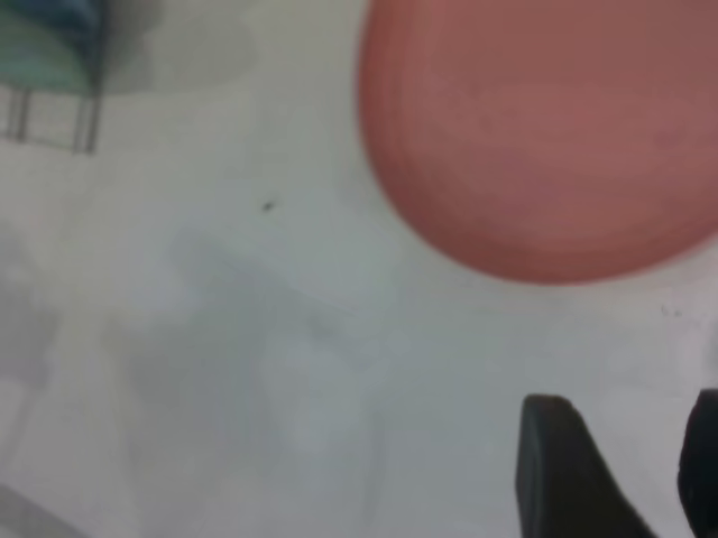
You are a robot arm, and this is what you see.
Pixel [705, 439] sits 12.0 centimetres from the camera.
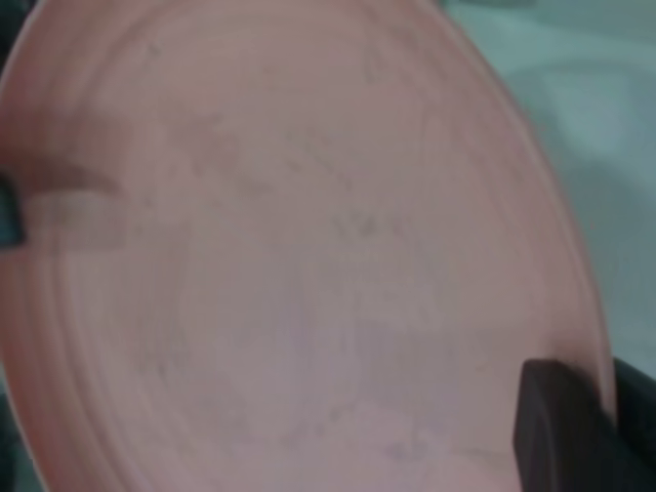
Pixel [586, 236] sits 23.7 centimetres from the camera.
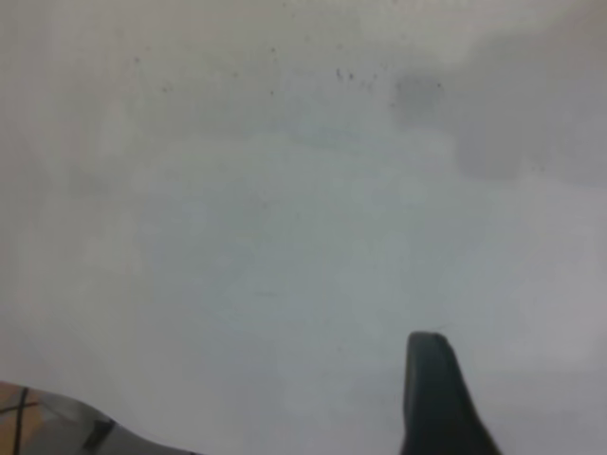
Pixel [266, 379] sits 31.9 centimetres from the camera.
